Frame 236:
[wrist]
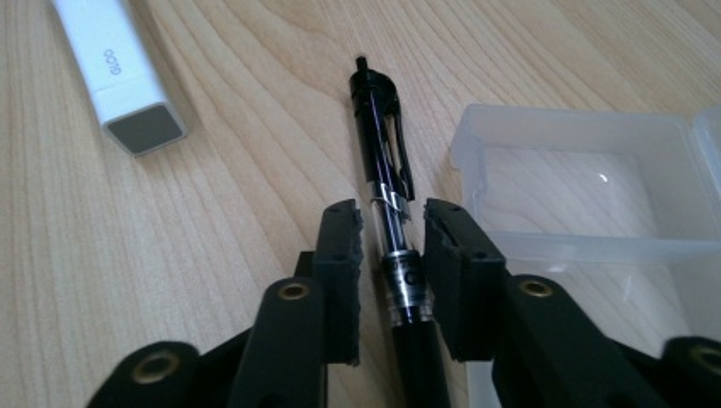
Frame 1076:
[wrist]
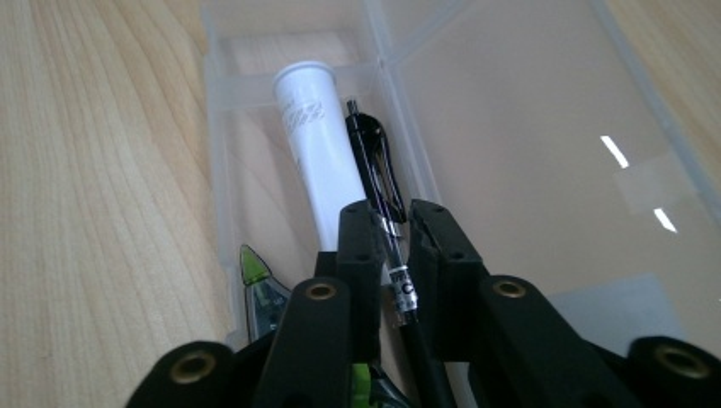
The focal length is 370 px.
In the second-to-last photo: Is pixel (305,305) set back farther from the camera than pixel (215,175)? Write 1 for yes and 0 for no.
0
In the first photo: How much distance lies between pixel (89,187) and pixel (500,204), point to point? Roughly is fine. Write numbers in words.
one hundred thirty-three millimetres
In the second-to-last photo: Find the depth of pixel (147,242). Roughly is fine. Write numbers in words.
one hundred eleven millimetres
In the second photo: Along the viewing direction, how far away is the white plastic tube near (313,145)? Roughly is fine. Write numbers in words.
one hundred twenty-one millimetres
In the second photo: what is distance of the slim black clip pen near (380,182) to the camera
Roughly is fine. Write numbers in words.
one hundred forty-six millimetres
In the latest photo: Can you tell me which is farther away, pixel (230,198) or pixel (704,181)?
pixel (704,181)
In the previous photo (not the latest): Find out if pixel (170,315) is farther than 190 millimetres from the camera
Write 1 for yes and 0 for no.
0
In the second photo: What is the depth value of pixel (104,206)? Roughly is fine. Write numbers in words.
one hundred forty millimetres
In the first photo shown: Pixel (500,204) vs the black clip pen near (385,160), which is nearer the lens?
the black clip pen near (385,160)
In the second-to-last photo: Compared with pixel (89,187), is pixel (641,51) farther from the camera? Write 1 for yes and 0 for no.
1
